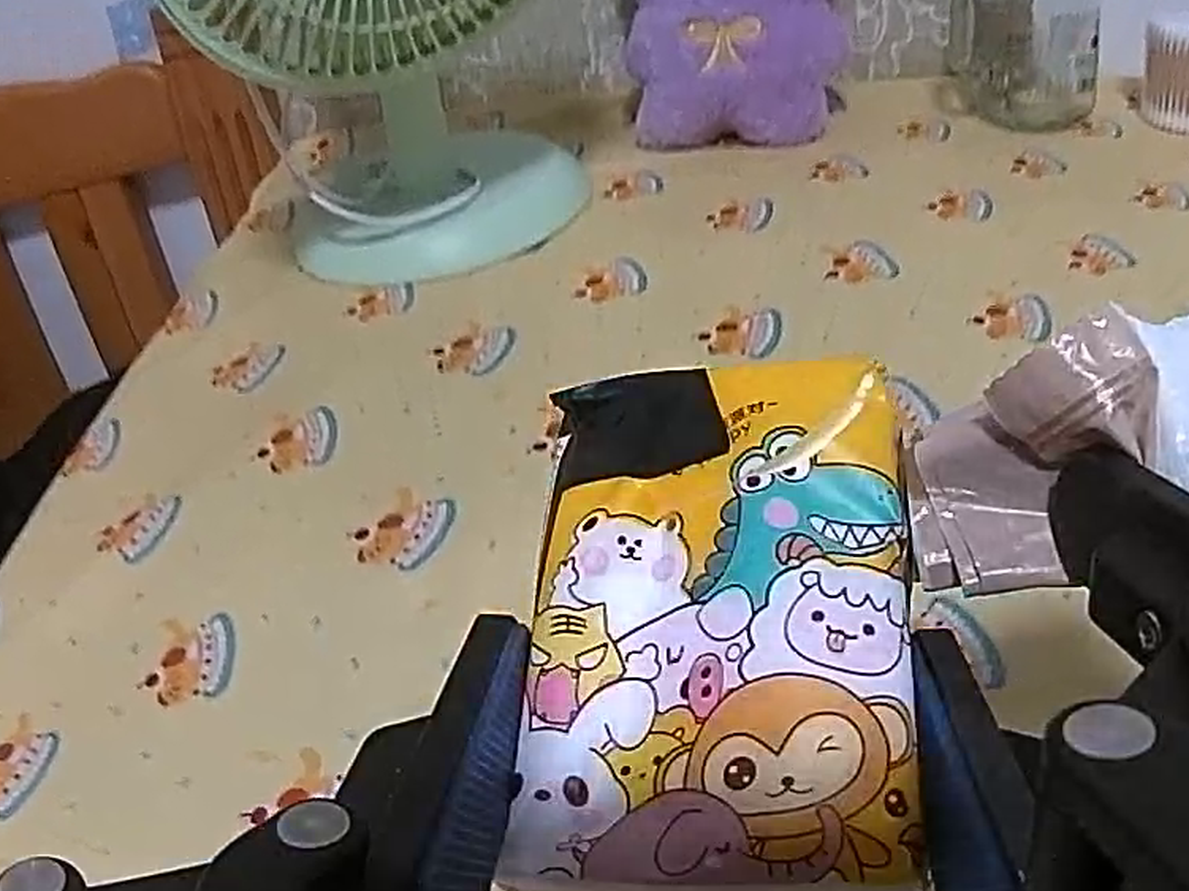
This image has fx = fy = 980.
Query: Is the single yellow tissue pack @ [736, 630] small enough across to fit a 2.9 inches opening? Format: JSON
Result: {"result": true}
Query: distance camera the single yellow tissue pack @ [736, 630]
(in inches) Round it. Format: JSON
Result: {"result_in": 4}
